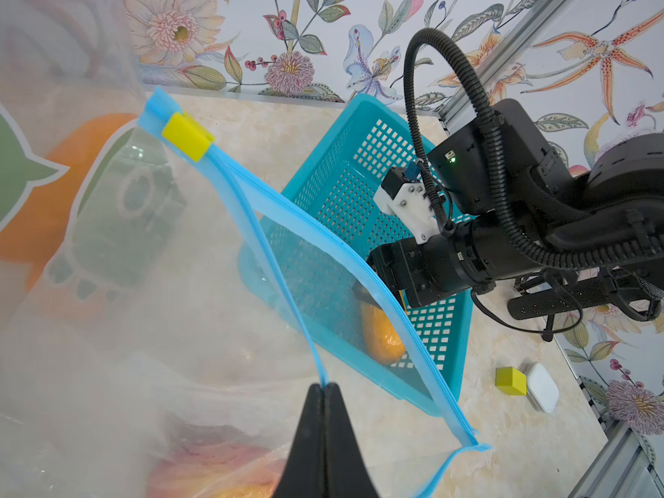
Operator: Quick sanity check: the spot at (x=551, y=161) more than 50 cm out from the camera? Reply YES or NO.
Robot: NO.
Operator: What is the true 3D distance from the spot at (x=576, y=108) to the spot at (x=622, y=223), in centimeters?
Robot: 55.3 cm.
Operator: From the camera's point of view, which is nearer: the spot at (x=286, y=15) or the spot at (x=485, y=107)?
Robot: The spot at (x=485, y=107).
